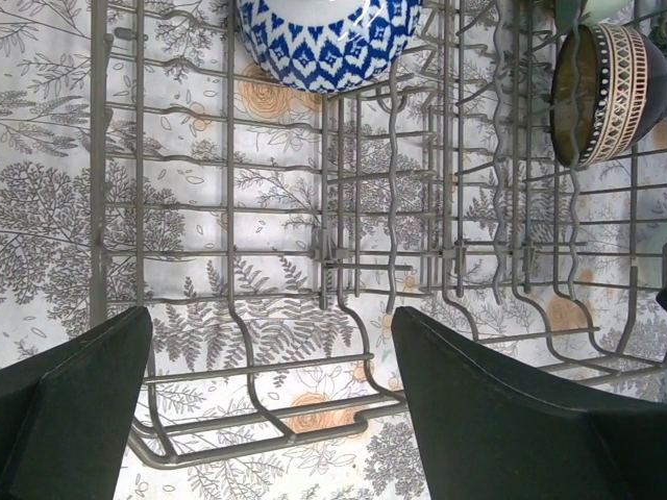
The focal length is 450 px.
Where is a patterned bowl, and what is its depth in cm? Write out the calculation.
Pixel: (620, 104)
Opposite edges: (607, 159), (617, 27)
Size in pixels = √((617 − 607)² + (159 − 27)²) = 132 px
Physical size ≈ 9.5 cm
Distance from the camera = focal length × physical size / size in pixels = 450 × 9.5 / 132 = 32.4 cm
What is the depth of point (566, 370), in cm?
45.3
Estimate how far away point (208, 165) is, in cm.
28.5
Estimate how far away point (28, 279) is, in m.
0.25
